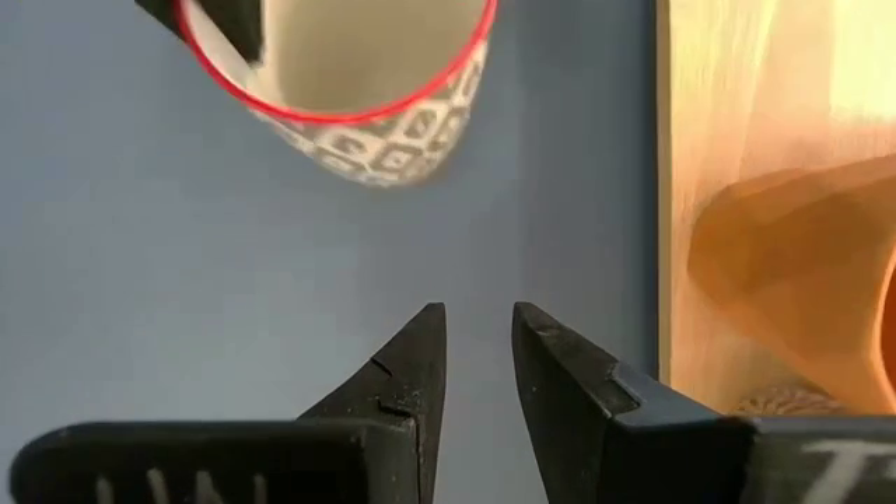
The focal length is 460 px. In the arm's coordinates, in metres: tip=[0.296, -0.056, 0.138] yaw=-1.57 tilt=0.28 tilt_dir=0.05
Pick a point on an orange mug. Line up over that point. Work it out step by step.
Orange mug: at (798, 280)
Where the gripper would land: (470, 266)
Error right in the picture ≈ 0.095 m
Error up in the picture ≈ 0.009 m (as if seen from straight overhead; perspective puts the point's pixel below the landing spot)
Picture right, in the arm's axes = (cos(yaw), sin(yaw)) = (cos(-1.57), sin(-1.57)) = (0.001, -1.000)
Picture up, in the arm's axes = (-sin(yaw), cos(yaw)) = (1.000, 0.001)
Move = error right × picture right + error up × picture up = 0.095 × (0.001, -1.000) + 0.009 × (1.000, 0.001) = (0.009, -0.095) m
Goal = tip + move = (0.296, -0.056) + (0.009, -0.095) = (0.305, -0.151) m
Length of the move = √(0.009² + (-0.095)²) = 0.095 m
Lined up before moving (within 0.02 m)? 0.095 ≥ 0.02, so no
